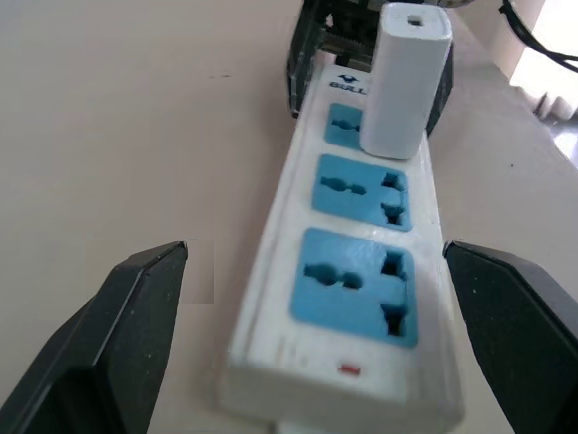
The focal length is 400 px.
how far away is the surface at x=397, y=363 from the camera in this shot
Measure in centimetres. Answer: 9.4 cm
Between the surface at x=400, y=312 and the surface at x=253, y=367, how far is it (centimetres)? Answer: 4.2 cm
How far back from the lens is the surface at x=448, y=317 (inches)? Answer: 4.2 in
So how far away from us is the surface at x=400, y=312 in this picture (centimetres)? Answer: 10.5 cm
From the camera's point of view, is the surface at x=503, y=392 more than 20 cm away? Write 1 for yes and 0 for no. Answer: 0
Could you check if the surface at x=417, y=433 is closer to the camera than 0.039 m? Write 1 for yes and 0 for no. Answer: 0
